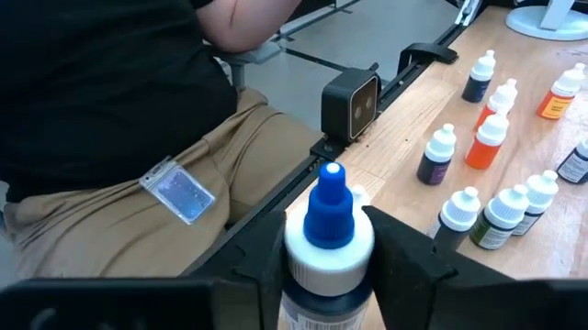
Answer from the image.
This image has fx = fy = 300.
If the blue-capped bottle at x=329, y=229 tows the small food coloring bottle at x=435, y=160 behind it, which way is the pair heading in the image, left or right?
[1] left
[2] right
[1]

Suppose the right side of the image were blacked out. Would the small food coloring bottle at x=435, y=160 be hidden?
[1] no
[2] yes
[2]

